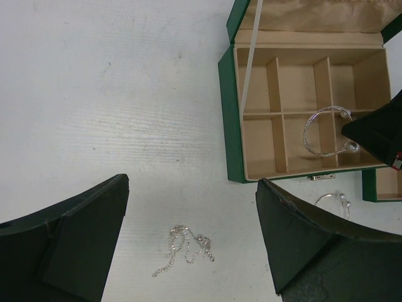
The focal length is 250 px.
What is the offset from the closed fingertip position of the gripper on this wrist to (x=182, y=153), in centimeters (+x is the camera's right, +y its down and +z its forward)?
(-1.9, -1.8, 19.2)

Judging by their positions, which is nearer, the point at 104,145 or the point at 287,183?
the point at 104,145

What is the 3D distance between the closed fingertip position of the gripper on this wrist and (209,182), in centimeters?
20.0

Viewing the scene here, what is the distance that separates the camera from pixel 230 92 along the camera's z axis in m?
0.32

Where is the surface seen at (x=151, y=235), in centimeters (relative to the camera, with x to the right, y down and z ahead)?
(-6.3, 10.8, 33.0)

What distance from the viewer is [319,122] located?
375 mm

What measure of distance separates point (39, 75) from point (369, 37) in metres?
0.44

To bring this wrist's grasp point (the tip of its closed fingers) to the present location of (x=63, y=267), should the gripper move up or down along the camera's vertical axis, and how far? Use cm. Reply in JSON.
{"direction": "down", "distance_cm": 2.0}

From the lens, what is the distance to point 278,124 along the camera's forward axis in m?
0.35

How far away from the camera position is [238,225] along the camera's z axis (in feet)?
1.16

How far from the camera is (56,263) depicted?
7.7cm

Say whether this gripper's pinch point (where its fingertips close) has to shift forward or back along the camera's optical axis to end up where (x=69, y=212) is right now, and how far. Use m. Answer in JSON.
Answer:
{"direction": "back", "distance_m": 0.062}

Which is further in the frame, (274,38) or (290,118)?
(290,118)

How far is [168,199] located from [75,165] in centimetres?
12.7

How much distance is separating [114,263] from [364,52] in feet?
1.47

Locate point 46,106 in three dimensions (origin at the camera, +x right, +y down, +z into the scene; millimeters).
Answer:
(-194, -60, 310)

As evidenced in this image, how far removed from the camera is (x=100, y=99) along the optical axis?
323 millimetres

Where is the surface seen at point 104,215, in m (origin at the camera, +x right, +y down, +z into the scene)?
(-0.044, 0.028, 0.113)

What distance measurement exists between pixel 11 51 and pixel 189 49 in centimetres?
22.5

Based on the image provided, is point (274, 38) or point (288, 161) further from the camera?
point (288, 161)

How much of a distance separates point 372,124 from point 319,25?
0.458 ft

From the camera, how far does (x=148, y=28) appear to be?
1.109 ft

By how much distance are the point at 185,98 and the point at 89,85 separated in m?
0.13

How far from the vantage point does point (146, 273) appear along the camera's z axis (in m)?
0.33

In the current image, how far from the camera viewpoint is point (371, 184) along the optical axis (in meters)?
0.38
